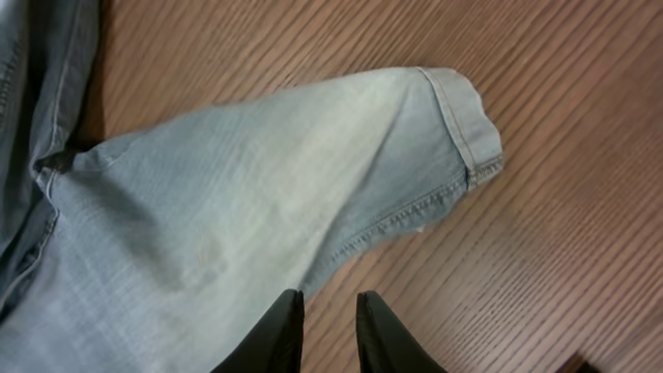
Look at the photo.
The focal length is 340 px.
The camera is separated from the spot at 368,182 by 26.3 cm.
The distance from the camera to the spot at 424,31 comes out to 25.6 cm.
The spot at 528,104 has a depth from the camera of 25.0 cm.
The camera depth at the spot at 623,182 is 24.6 cm.
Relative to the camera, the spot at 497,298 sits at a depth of 26.3 cm.
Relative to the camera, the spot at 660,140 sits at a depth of 24.1 cm.
